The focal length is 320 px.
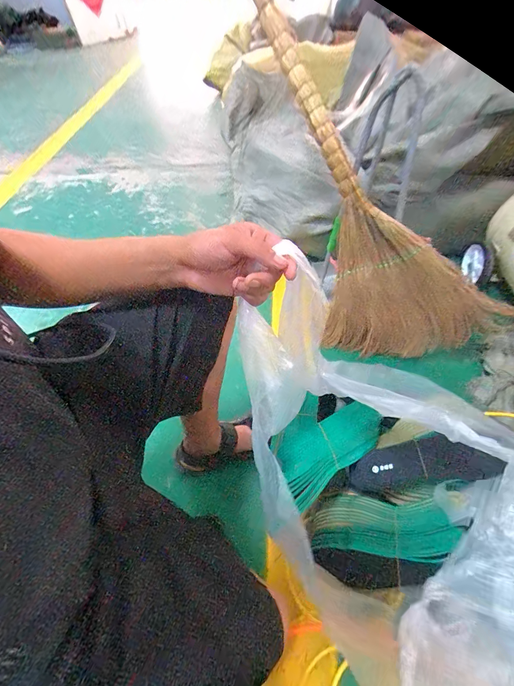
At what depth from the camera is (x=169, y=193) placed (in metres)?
1.69

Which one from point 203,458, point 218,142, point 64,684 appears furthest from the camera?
point 218,142

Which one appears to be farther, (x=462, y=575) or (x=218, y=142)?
(x=218, y=142)

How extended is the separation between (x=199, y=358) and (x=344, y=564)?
17.18 inches

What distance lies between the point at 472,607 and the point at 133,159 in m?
2.29

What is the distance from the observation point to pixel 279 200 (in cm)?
108.4

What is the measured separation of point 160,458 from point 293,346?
38.6 centimetres

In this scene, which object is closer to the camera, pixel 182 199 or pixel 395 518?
pixel 395 518

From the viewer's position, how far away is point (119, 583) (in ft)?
1.31

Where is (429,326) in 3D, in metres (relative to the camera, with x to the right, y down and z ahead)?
(0.434, -0.039, 0.780)

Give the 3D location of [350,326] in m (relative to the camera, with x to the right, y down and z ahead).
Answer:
(0.261, -0.040, 0.873)

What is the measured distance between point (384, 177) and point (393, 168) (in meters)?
0.07

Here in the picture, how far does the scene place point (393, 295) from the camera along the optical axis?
795 mm

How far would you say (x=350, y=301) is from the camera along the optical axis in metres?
0.85

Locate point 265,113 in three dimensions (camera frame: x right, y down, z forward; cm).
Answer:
(3.7, -85.6, 126.8)

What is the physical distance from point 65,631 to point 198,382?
12.92 inches

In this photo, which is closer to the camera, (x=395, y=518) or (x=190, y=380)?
(x=190, y=380)

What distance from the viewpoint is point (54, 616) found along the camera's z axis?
0.35 m

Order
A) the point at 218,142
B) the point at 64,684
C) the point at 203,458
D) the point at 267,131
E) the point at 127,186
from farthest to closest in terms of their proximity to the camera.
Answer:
the point at 218,142
the point at 127,186
the point at 267,131
the point at 203,458
the point at 64,684

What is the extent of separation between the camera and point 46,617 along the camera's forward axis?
0.35 meters

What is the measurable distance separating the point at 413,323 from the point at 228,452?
55.9cm

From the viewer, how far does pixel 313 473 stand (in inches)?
21.73

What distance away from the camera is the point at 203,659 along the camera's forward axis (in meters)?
0.40
